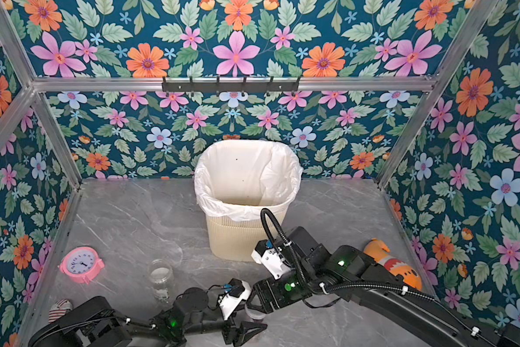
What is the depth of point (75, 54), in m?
0.890
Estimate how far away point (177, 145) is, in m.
1.143
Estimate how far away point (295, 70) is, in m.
0.936
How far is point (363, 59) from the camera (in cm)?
90.8
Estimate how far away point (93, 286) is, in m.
0.965
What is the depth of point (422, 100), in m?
0.991
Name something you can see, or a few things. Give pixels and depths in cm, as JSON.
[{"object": "black hook rail", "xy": [167, 86], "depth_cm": 93.0}, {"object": "white plastic bin liner", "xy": [245, 180], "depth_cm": 98.4}]
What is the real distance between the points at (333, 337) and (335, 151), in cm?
64.2
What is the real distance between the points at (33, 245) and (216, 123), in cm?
70.0
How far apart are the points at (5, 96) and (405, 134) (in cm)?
123.0
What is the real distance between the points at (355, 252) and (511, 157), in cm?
51.4
